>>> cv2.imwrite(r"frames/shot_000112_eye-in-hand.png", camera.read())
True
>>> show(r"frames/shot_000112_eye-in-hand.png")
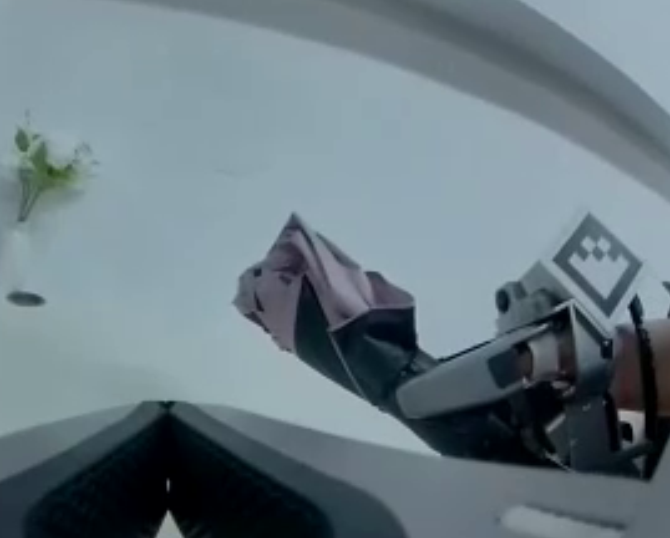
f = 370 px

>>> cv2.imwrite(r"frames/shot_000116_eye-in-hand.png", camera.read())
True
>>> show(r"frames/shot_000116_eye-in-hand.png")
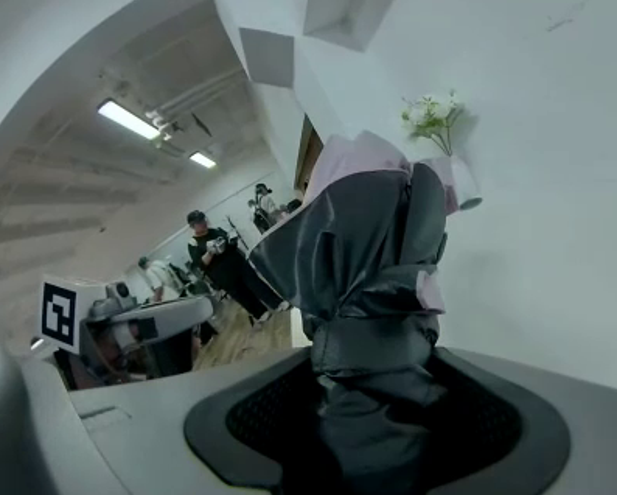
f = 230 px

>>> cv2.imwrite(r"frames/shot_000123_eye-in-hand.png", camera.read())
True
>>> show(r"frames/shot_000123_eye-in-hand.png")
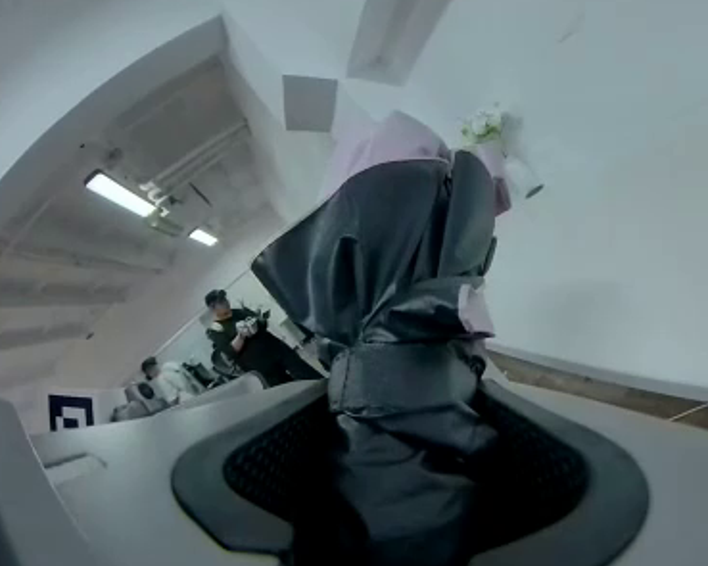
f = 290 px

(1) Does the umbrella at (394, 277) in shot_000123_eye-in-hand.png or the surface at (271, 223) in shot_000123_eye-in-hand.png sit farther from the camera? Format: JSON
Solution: {"value": "surface at (271, 223) in shot_000123_eye-in-hand.png"}
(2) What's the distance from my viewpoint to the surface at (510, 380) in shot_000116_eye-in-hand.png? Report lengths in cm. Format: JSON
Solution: {"value_cm": 5.6}
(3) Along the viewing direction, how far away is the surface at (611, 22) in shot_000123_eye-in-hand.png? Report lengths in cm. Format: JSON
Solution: {"value_cm": 28.1}
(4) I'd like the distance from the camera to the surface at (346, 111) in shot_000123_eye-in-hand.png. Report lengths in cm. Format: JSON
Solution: {"value_cm": 102.7}
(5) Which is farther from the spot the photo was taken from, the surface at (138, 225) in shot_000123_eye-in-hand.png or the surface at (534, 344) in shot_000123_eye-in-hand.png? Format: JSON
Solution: {"value": "surface at (138, 225) in shot_000123_eye-in-hand.png"}
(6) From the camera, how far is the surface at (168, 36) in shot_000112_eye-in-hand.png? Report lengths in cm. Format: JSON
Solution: {"value_cm": 54.6}
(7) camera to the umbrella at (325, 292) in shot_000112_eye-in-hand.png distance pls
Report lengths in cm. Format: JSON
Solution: {"value_cm": 25.3}
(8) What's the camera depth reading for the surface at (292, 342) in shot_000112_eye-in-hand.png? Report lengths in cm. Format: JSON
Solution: {"value_cm": 27.4}
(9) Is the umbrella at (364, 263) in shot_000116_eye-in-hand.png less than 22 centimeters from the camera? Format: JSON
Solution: {"value": true}
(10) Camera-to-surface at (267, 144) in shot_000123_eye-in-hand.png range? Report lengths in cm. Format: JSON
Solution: {"value_cm": 288.1}
